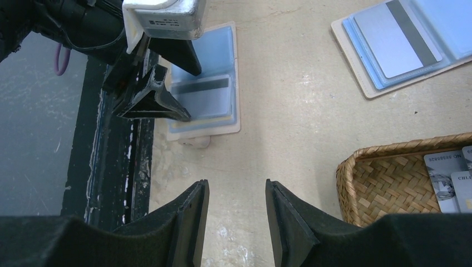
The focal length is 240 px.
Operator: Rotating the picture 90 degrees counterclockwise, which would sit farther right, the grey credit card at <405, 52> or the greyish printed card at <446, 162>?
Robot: the greyish printed card
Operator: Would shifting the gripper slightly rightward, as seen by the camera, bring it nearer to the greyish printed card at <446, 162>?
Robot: yes
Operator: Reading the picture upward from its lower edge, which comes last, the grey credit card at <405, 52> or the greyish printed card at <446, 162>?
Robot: the grey credit card
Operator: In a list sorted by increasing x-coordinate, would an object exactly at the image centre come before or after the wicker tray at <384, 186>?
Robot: before
